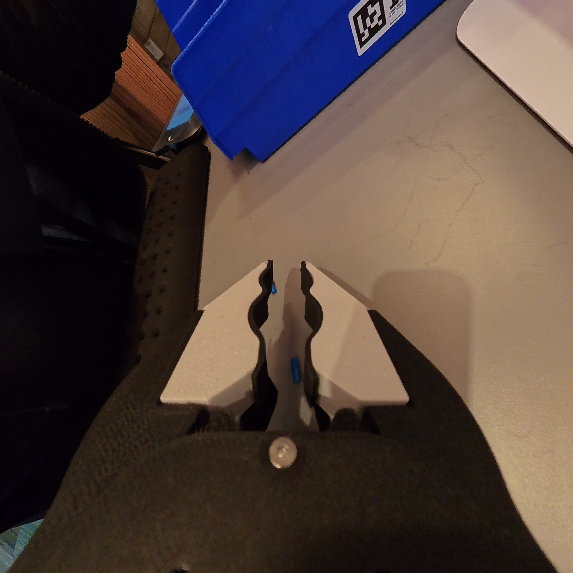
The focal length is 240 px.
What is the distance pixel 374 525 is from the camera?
0.040 m

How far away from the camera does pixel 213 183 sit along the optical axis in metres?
0.285

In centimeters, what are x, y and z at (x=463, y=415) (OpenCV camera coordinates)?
(4.4, 3.2, 6.0)

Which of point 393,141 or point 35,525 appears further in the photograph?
point 35,525

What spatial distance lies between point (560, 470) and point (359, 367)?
0.317ft

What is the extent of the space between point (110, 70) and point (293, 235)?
406mm

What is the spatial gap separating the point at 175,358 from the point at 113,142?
0.347 m

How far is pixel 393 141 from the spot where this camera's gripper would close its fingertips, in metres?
0.120

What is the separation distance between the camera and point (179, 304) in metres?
0.224

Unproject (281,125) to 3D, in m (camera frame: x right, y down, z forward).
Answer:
(-0.004, -0.145, 0.217)

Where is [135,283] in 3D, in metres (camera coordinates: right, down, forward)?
(-0.168, -0.003, 0.268)

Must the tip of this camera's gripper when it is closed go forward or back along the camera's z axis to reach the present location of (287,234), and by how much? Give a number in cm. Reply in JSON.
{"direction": "forward", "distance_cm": 4.8}

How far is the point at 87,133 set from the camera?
266 millimetres

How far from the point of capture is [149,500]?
43mm

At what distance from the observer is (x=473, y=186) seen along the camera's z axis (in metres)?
0.137

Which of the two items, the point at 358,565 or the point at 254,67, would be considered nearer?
the point at 358,565

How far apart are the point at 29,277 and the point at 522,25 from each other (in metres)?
0.383

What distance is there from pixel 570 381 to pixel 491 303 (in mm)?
39

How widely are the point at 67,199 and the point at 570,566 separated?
408 millimetres

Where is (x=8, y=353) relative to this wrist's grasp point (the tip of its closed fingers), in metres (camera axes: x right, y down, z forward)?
(-0.202, 0.064, 0.021)

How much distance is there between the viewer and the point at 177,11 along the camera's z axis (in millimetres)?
271

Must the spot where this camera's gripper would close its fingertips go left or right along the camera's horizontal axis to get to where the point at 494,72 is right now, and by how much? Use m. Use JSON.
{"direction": "right", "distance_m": 0.126}

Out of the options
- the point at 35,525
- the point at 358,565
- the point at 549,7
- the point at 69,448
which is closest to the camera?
the point at 358,565

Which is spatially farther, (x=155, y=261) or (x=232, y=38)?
(x=155, y=261)

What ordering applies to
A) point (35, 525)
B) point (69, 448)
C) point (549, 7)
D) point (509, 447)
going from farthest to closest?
1. point (35, 525)
2. point (69, 448)
3. point (549, 7)
4. point (509, 447)

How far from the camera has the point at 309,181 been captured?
20.5cm

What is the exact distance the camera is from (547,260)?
0.365 feet
